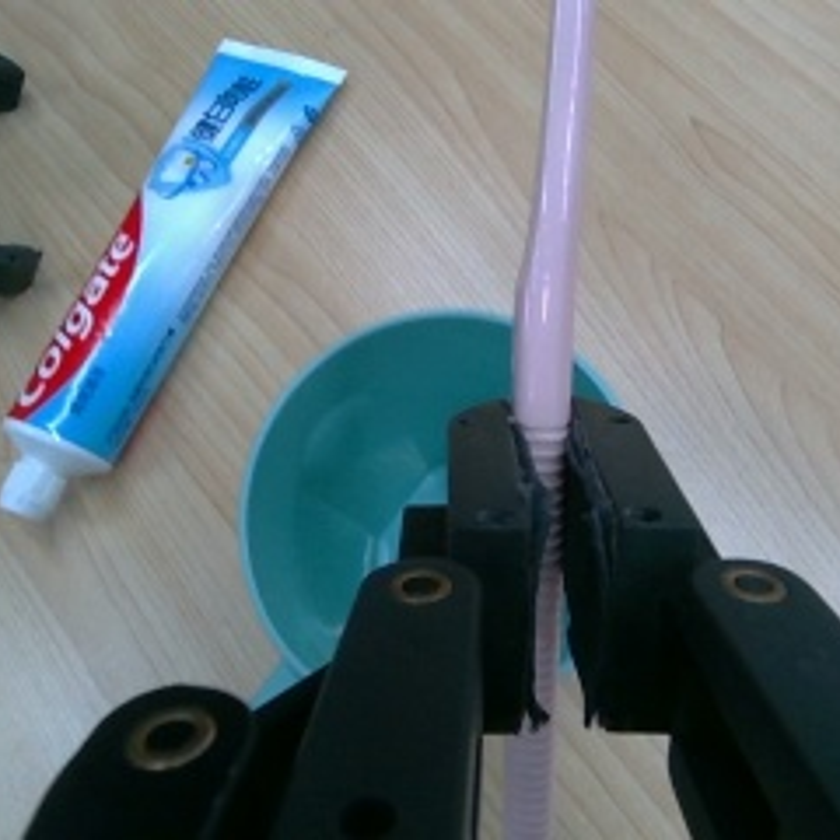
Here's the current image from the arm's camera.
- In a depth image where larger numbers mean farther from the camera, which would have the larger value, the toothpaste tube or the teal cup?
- the toothpaste tube
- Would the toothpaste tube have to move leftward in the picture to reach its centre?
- no
